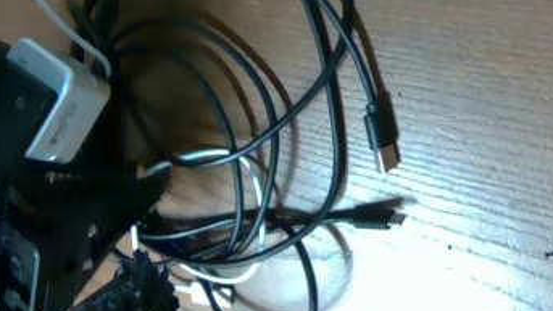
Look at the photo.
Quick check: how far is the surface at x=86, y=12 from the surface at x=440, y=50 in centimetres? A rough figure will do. ~21 centimetres.
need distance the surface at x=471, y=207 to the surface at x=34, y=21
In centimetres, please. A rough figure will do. ~30 centimetres.
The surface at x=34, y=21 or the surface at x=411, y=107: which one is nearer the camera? The surface at x=411, y=107.
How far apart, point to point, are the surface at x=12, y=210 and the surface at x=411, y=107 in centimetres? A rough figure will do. ~19 centimetres.
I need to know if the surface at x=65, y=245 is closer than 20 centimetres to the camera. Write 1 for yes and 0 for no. 0
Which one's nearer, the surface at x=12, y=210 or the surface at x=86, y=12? The surface at x=12, y=210.
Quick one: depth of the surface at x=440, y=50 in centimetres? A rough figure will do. ~24 centimetres.
